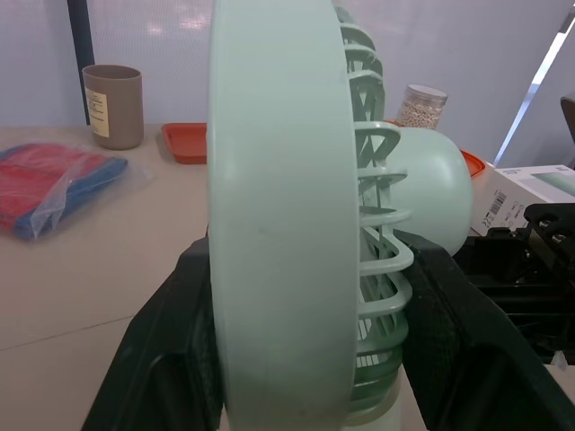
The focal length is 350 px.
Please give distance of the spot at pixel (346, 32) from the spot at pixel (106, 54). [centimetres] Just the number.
63.5
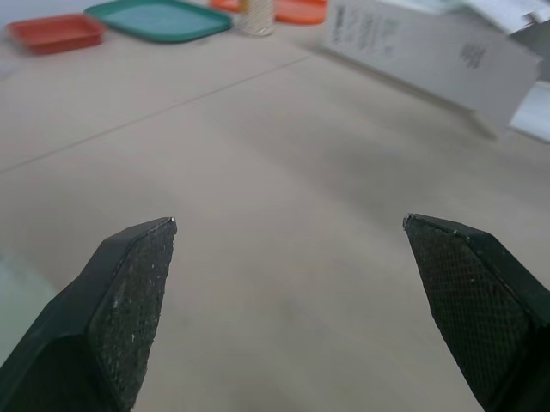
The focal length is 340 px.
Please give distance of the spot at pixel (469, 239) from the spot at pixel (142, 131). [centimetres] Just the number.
30.8
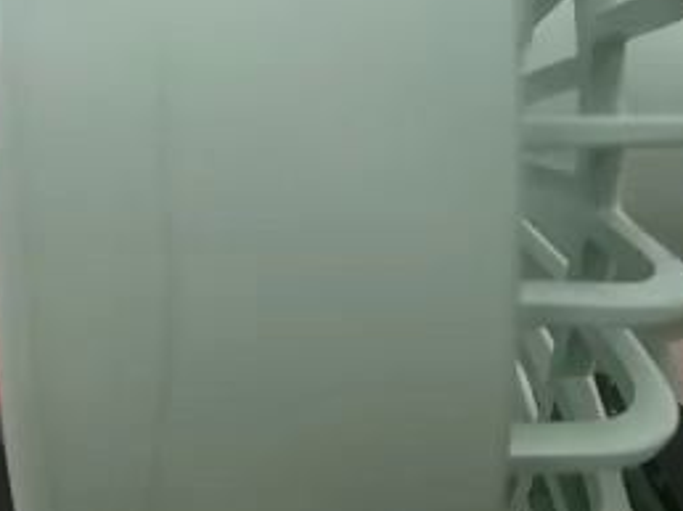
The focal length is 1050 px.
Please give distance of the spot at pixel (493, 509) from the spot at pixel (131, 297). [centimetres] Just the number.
2.3
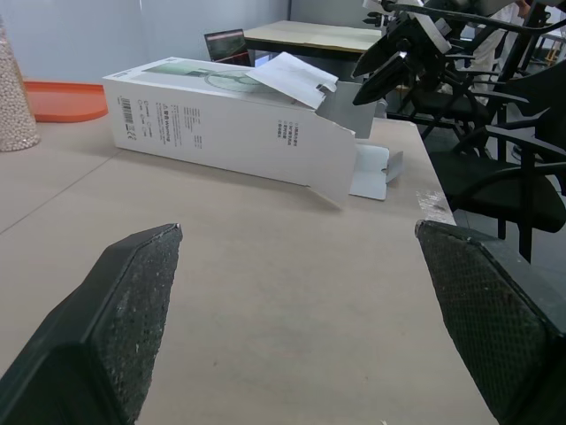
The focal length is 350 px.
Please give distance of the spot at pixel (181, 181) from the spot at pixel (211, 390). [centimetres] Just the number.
23.1
